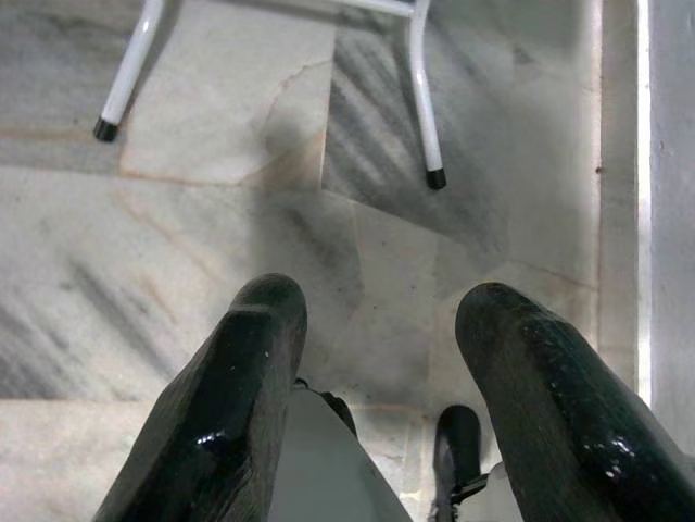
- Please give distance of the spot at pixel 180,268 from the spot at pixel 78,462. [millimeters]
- 295 mm
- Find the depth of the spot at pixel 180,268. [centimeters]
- About 64.3 cm from the camera.
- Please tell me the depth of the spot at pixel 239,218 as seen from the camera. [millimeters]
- It's about 665 mm away.
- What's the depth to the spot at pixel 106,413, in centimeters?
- Depth: 60.6 cm.
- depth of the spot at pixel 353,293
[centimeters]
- It's about 67.7 cm away.
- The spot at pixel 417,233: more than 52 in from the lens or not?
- No
